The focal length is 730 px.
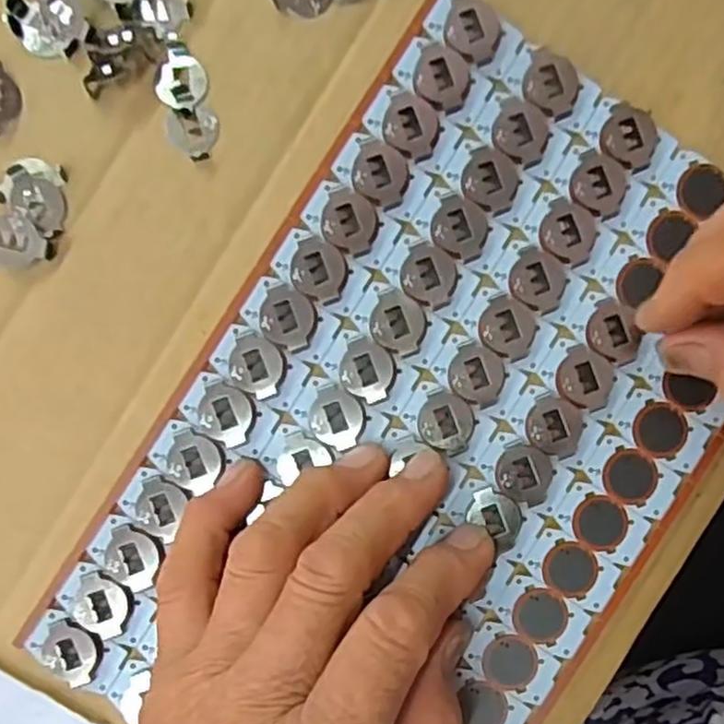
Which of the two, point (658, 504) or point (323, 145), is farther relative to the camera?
point (323, 145)

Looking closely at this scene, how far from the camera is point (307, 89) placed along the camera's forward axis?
10.31 inches

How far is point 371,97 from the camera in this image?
259 millimetres

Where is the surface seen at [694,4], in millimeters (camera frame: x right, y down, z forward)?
(111, -113, 257)

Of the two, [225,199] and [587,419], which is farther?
[225,199]

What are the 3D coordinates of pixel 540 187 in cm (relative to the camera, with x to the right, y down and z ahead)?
(6.0, -5.3, 24.8)

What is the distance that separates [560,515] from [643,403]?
0.045 m

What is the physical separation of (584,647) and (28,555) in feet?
0.596

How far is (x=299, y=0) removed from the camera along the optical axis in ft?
0.872

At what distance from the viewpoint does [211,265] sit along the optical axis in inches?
10.02

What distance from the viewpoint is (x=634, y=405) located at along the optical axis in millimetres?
232

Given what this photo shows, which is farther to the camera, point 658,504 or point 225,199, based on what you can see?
point 225,199

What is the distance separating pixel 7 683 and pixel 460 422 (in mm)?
170

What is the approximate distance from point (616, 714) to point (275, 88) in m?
0.297

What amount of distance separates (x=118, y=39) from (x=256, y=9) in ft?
0.146

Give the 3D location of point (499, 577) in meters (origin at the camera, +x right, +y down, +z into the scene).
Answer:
(0.045, 0.071, 0.226)

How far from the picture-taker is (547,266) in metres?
0.240

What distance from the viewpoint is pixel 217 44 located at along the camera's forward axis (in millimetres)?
268

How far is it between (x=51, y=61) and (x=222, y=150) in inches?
2.34

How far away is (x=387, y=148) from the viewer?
0.251 metres

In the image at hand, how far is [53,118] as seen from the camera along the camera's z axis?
270mm
